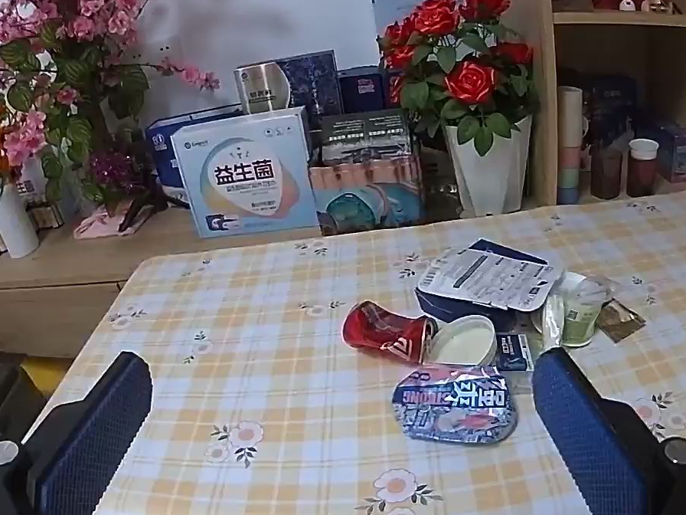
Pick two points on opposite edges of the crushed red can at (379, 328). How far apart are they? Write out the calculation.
Physical size ~ 10.1 cm
Edges: (345, 319), (429, 343)
Size in pixels = sqrt((429 - 345)**2 + (343 - 319)**2) = 87 px
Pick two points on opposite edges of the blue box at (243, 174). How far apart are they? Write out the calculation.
Physical size ~ 24.6 cm
Edges: (237, 116), (251, 233)
Size in pixels = sqrt((251 - 237)**2 + (233 - 116)**2) = 118 px
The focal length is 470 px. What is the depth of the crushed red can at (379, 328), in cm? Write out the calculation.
Depth = focal length * physical size / size in pixels = 470 * 10.1 / 87 = 54.6 cm
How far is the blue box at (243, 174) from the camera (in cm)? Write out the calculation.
Depth = focal length * physical size / size in pixels = 470 * 24.6 / 118 = 98.0 cm
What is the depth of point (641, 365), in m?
0.442
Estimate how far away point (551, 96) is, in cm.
73.5
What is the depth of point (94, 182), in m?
1.088
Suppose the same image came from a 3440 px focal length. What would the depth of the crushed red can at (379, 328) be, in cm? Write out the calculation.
Depth = focal length * physical size / size in pixels = 3440 * 10.1 / 87 = 399.4 cm
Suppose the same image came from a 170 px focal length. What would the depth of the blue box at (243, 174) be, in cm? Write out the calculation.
Depth = focal length * physical size / size in pixels = 170 * 24.6 / 118 = 35.4 cm
